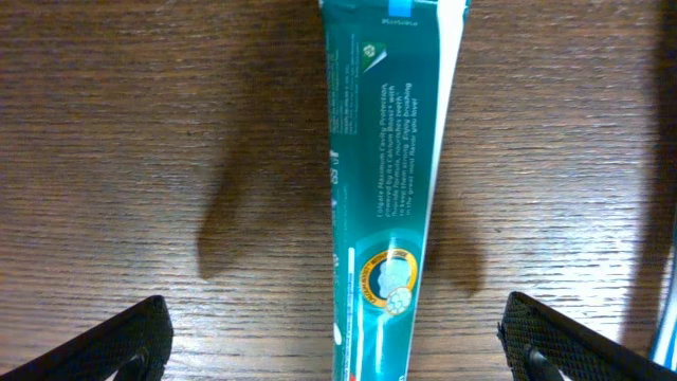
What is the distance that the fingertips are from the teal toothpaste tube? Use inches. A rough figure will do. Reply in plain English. Straight-line range from the fingertips to the teal toothpaste tube: 3 inches.
